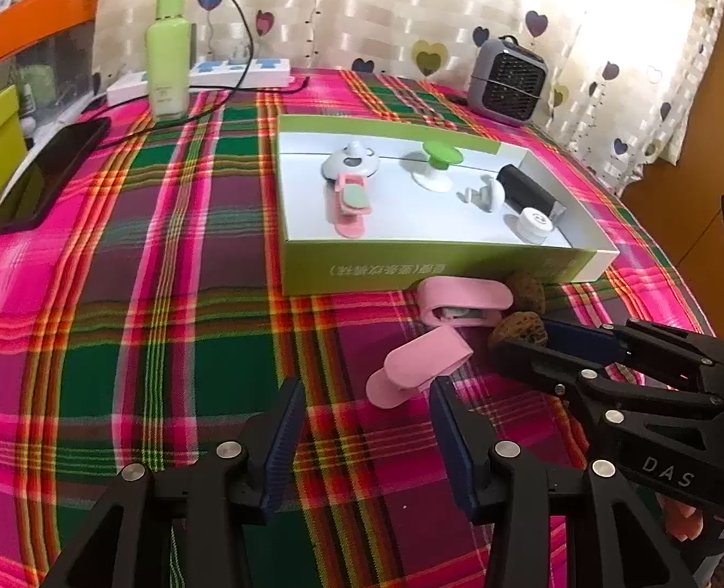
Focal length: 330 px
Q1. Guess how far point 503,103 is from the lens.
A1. Around 0.407 meters.

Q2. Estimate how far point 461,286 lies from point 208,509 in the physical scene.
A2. ~0.141 meters

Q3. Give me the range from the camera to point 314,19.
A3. About 0.399 meters.

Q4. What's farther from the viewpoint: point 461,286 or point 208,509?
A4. Point 461,286 is the farther one.

